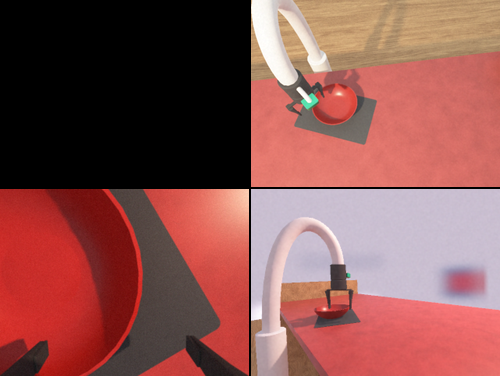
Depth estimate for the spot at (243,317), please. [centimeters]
Looks like 21.9 cm.
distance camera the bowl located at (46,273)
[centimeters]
It's 20.0 cm away.
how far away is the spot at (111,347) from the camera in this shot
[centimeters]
It's roughly 16.6 cm from the lens.
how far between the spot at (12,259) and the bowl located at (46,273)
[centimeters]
Looks like 3.4 cm.
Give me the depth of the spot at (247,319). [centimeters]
Roughly 21.9 cm from the viewpoint.
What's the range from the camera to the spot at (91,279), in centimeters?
Estimated at 20.1 cm.
